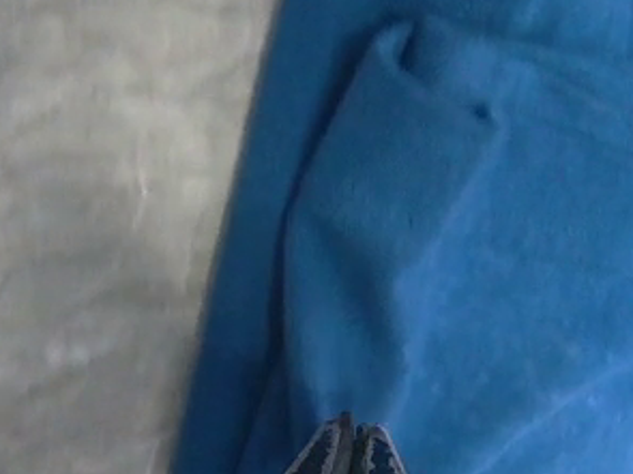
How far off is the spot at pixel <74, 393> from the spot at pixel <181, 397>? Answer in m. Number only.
0.021

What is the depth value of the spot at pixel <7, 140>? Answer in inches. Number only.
4.9

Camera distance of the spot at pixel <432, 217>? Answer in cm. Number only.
14.2

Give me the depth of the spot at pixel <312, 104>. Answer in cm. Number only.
14.3

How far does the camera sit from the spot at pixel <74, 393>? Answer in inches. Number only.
5.6

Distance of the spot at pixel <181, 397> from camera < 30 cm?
Yes.

